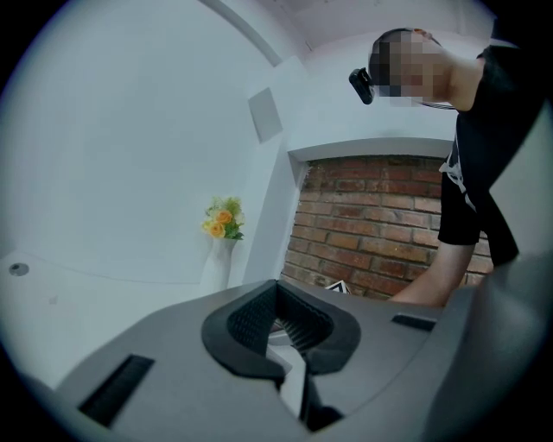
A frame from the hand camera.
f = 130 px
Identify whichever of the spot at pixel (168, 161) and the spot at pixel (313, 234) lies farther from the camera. The spot at pixel (313, 234) is deeper.
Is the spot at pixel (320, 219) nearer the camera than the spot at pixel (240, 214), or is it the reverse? The spot at pixel (240, 214) is nearer.
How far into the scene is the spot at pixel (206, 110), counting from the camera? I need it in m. I'd estimate 0.371 m.
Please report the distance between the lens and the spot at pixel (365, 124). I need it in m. Close to 0.333 m.
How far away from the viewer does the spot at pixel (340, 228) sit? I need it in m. The spot at pixel (340, 228) sits about 0.461 m away.
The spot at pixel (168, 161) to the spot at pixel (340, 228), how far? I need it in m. That's roughly 0.642 m.
